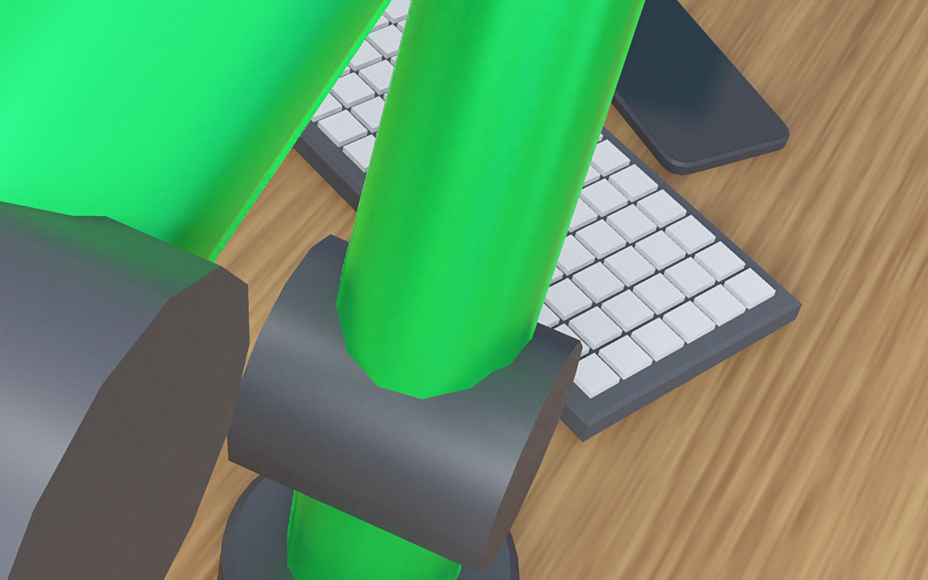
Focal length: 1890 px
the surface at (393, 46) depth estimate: 0.895 m.
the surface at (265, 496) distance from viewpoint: 0.681 m.
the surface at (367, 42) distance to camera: 0.894 m.
